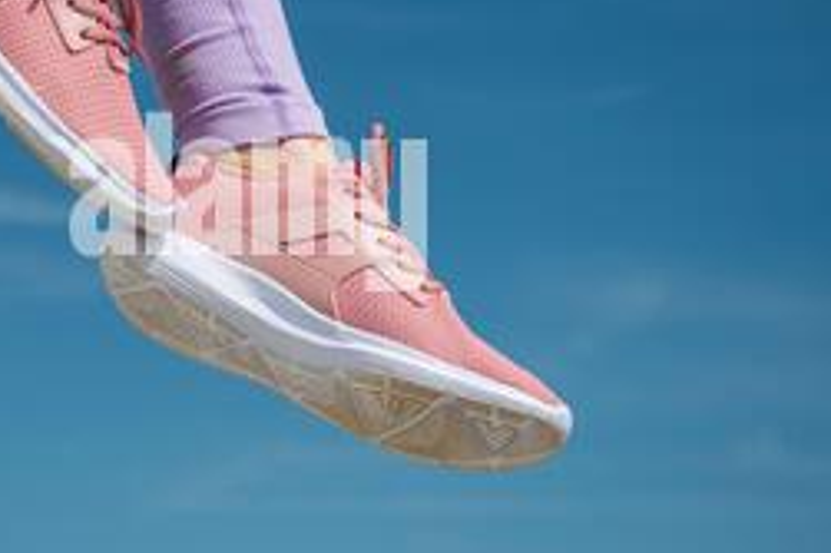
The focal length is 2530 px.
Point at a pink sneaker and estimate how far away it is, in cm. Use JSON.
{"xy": [332, 312], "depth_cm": 127.3}
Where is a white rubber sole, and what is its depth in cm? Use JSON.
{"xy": [329, 362], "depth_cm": 126.3}
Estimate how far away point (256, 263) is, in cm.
127.3
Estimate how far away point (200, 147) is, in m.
1.308
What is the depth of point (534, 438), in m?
1.282
